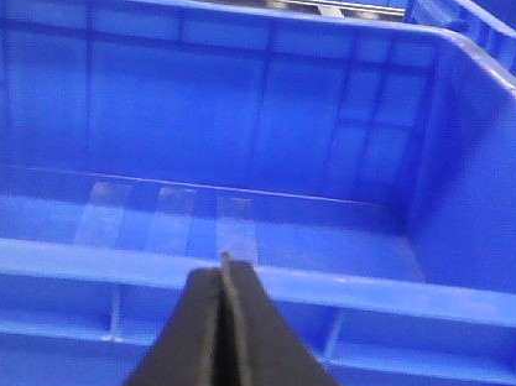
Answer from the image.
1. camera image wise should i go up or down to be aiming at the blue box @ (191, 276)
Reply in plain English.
Pointing the TCP at the blue box @ (191, 276) means moving it in the image up.
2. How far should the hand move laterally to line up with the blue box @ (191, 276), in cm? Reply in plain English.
The arm's lateral step to align the jaws with the blue box @ (191, 276) is 0.6 centimeters left.
